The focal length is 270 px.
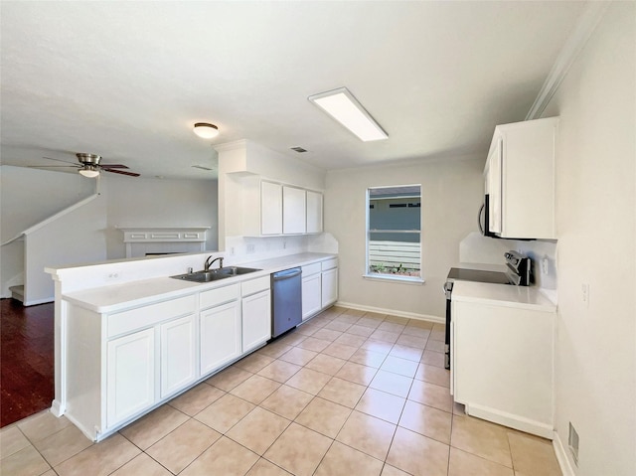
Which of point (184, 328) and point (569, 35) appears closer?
point (569, 35)

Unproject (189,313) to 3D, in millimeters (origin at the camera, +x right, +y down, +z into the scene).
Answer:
(-1115, 654, 2307)

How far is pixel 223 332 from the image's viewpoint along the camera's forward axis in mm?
2633

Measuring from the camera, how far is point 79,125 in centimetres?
268

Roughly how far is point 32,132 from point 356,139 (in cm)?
353

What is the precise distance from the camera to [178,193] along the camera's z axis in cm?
649

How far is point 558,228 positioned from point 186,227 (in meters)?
6.81

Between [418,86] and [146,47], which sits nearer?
[146,47]

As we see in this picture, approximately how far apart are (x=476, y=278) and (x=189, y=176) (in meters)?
5.68

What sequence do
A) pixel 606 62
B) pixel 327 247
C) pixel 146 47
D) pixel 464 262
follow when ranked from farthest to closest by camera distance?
pixel 327 247, pixel 464 262, pixel 146 47, pixel 606 62

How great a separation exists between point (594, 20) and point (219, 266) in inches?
139

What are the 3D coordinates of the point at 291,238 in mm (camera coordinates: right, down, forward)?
(-474, 0, 4793)

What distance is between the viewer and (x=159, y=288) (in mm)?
2254

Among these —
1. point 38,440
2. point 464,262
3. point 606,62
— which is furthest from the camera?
point 464,262

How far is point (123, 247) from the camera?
240 inches

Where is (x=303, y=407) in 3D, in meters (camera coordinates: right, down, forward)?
(-0.12, 1.39, 2.18)

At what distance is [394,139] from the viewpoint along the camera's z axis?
3088 millimetres

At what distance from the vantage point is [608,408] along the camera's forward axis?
1.13m

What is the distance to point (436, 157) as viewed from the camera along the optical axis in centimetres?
386

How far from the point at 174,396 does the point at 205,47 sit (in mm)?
2599

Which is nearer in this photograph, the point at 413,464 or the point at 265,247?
the point at 413,464

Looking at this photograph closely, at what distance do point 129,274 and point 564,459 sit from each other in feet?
11.5

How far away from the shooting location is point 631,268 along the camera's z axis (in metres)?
1.00
